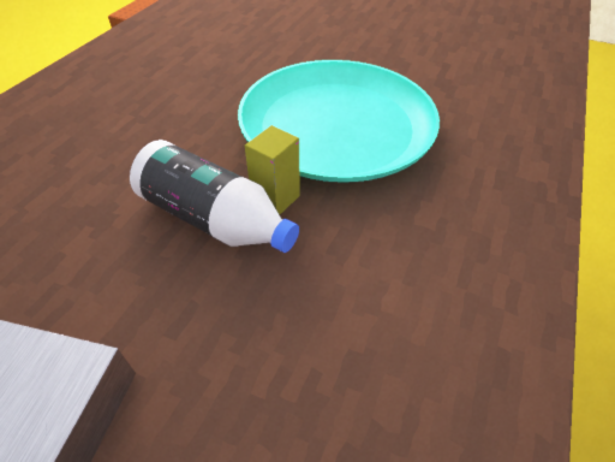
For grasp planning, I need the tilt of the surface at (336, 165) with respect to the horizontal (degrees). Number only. 0
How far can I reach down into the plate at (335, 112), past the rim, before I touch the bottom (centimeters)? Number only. 2.2
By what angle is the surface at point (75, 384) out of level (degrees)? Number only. 0
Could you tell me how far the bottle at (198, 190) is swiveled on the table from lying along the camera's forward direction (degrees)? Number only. 58
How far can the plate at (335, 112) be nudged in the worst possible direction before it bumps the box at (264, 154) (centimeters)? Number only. 0.5
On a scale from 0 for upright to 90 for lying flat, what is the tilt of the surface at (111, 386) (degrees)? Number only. 0
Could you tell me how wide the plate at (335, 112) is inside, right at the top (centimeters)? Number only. 25.5
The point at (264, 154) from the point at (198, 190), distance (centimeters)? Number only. 7.3
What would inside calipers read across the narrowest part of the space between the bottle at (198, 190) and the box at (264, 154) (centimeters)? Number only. 0.6
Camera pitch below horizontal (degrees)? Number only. 49
